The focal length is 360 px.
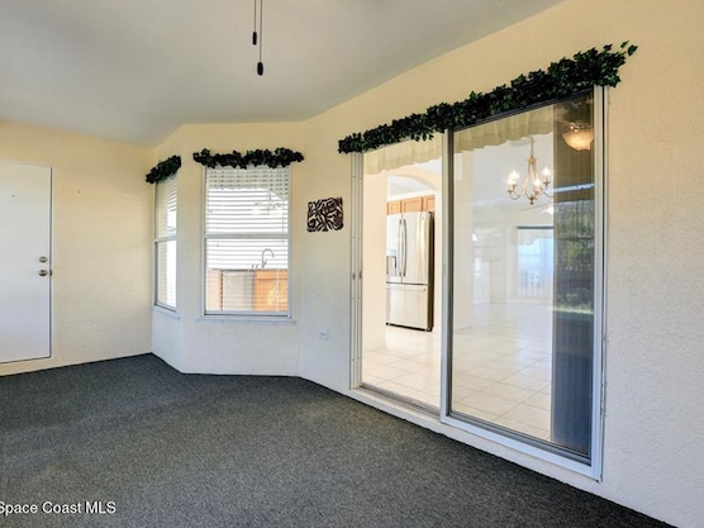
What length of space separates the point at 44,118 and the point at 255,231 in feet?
7.92

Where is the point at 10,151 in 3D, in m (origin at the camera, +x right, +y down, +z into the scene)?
(-3.60, -1.19, 3.71)

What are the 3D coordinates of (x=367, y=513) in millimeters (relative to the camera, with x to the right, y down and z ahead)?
(76, 1215, 1751)

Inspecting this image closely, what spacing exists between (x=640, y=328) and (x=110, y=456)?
10.1 ft

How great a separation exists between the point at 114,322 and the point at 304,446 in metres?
3.35

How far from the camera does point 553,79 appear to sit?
1952mm

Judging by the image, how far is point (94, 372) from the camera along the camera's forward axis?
383 centimetres

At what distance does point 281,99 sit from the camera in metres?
3.20

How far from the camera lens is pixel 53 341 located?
397 cm

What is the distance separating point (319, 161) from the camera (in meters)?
3.58

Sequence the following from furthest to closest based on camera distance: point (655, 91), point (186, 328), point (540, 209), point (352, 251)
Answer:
point (186, 328), point (352, 251), point (540, 209), point (655, 91)

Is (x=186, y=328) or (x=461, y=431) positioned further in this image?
(x=186, y=328)

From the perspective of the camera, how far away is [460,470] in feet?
6.92

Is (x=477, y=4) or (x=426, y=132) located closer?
(x=477, y=4)

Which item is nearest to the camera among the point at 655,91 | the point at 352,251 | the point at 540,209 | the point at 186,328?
the point at 655,91

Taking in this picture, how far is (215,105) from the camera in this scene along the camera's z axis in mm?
3338

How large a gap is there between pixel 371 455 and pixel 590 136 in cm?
227

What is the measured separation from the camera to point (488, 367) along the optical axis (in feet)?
8.53

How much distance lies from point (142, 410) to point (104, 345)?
195 cm

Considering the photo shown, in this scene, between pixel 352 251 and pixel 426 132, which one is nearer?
pixel 426 132

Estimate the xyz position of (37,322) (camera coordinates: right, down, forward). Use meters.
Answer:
(-3.45, 0.64, 3.87)

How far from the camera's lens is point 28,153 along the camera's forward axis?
12.5ft

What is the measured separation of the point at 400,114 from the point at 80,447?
10.6ft
